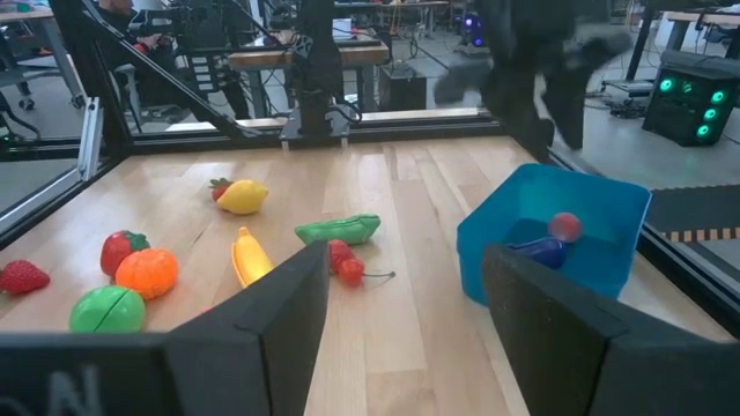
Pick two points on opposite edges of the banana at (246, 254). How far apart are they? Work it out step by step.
True size ~ 3.0 cm
Endpoints: (233, 264), (260, 246)
Apparent size = sqrt((260 - 233)**2 + (264 - 246)**2) = 32 px
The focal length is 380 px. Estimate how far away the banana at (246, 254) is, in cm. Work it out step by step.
Depth = focal length * true size / apparent size = 380 * 3.0 / 32 = 35.6 cm
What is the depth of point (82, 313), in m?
0.285
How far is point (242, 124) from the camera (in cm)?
74.1
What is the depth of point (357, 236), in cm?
41.1
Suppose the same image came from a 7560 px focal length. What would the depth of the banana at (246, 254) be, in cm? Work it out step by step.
Depth = focal length * true size / apparent size = 7560 * 3.0 / 32 = 708.8 cm
